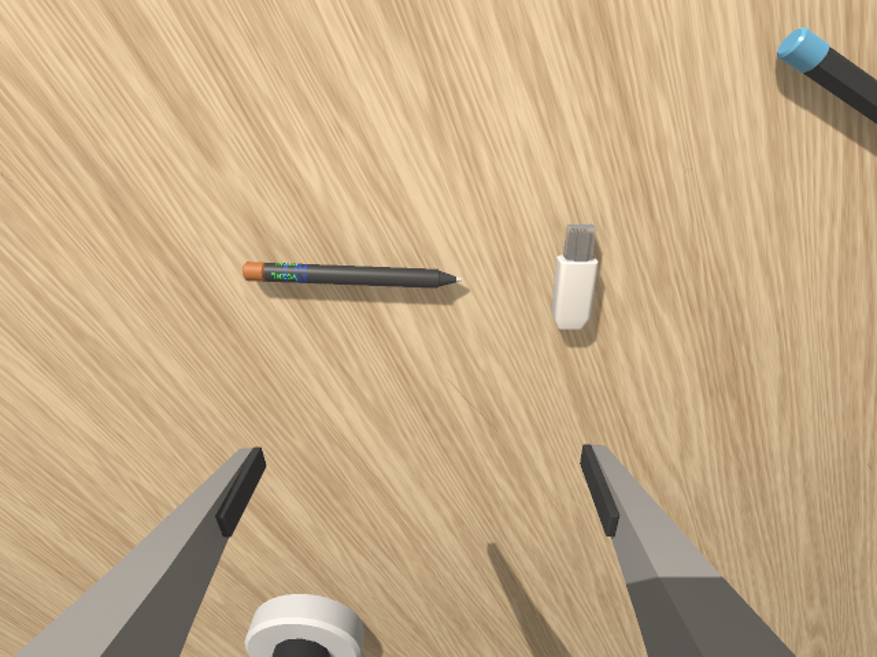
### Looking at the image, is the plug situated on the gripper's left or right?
right

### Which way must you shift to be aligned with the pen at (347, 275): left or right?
left

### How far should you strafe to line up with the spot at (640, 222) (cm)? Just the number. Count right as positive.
+9.5

